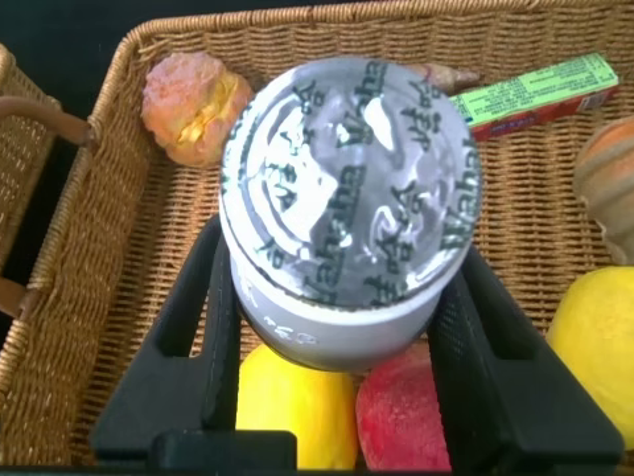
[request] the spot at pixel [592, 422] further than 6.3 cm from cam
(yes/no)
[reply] Yes
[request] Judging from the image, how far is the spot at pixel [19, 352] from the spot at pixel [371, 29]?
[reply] 27.6 cm
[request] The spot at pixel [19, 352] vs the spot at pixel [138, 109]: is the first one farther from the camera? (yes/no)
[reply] No
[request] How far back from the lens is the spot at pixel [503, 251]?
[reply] 26.0 cm
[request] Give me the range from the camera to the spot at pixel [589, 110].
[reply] 29.0 cm
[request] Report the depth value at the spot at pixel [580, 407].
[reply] 8.3 cm
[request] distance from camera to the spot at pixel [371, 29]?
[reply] 28.0 cm
